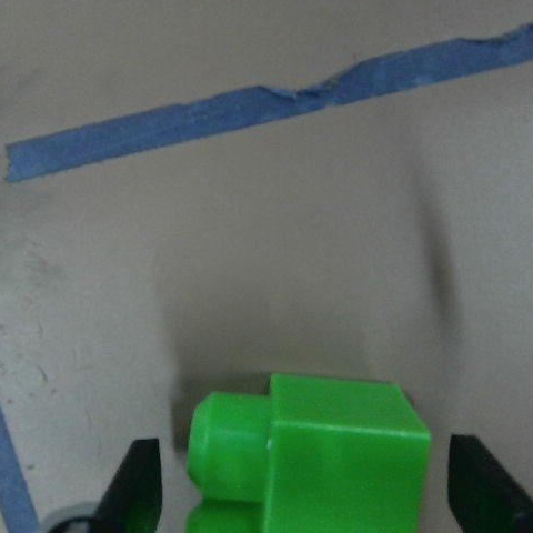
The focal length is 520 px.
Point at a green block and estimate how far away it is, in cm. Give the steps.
Location: (320, 455)
Opposite edges: (189, 453), (428, 453)
Apparent size = 428 − 189 = 239 px
Actual size ≈ 5.9 cm
Depth = focal length × actual size ÷ apparent size = 520 × 5.9 ÷ 239 = 12.8 cm
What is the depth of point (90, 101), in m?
0.138
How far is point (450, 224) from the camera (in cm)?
14.6
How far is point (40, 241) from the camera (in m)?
0.144
